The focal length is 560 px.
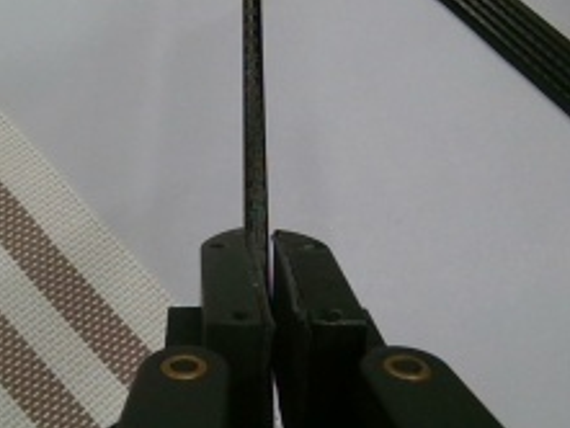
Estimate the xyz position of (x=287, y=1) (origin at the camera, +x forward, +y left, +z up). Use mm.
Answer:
(212, 0, 78)

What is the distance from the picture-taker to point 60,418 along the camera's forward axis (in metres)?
0.131

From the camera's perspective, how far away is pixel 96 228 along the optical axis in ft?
0.508

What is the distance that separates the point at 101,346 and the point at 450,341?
10.1 cm

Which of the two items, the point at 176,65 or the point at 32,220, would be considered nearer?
the point at 32,220

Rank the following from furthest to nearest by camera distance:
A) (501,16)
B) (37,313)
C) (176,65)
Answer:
(501,16) → (176,65) → (37,313)

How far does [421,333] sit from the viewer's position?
169 millimetres

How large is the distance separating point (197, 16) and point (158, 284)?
10.0cm

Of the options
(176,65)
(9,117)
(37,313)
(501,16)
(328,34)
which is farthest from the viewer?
(501,16)

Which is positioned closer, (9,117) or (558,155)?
(9,117)

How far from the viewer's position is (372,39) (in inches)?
8.46

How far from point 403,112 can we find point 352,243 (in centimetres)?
5.6

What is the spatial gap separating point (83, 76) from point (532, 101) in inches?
6.36

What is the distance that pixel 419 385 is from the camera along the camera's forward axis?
0.070m

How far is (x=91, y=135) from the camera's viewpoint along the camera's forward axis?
0.548ft

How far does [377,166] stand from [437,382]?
0.414 feet

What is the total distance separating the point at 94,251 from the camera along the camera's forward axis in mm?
152

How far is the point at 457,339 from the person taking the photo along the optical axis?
17.1 centimetres

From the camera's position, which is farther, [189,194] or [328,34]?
[328,34]

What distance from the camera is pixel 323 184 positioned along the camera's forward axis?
182 millimetres

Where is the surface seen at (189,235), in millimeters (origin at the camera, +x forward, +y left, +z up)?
(162, 28, -6)

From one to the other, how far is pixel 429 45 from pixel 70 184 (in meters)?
0.142

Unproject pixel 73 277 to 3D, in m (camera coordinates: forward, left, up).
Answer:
(0.147, 0.058, -0.017)
